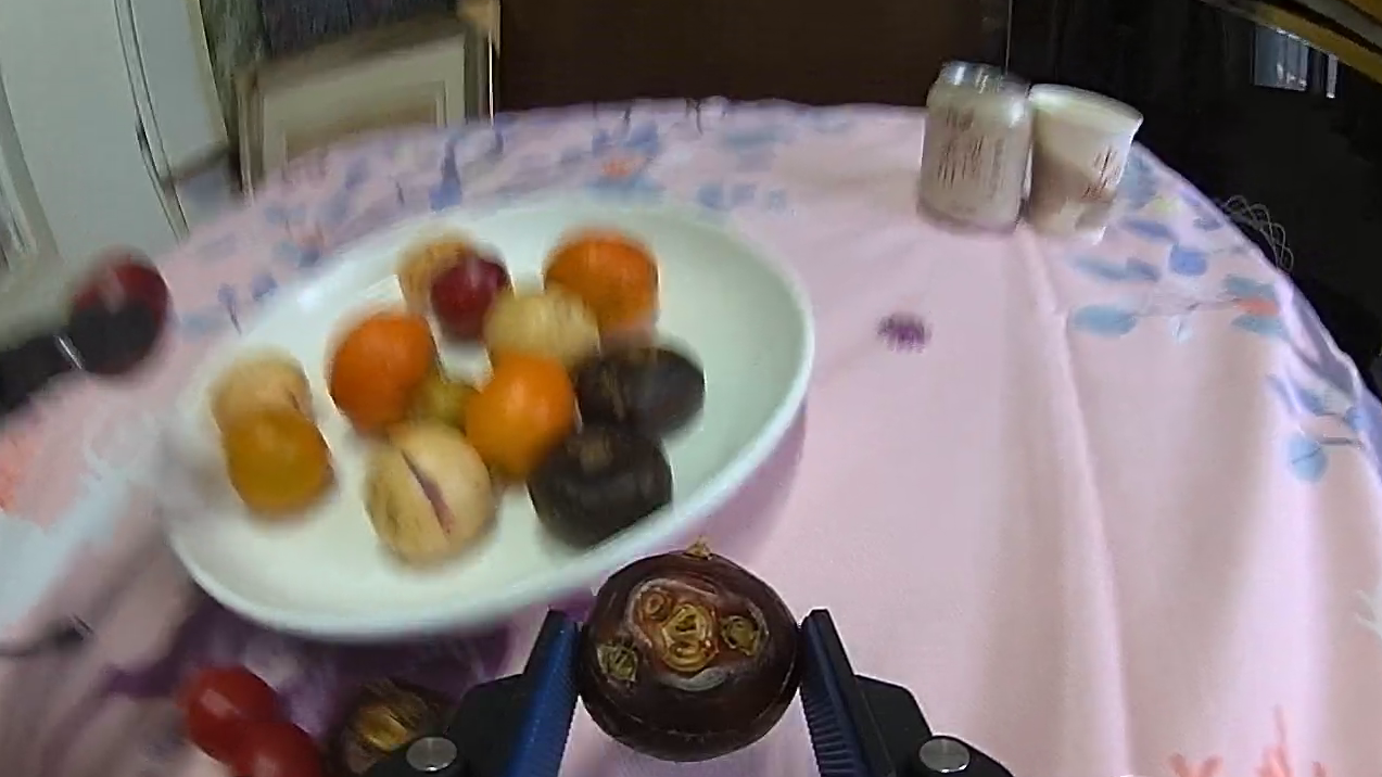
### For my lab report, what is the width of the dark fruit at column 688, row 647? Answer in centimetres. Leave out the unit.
3.7

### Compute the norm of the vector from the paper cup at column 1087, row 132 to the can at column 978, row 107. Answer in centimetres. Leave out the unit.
6.8

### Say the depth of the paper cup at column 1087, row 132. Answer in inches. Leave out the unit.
11.7

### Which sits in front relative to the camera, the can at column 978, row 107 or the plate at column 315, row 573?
plate

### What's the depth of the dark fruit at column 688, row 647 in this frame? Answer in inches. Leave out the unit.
4.2

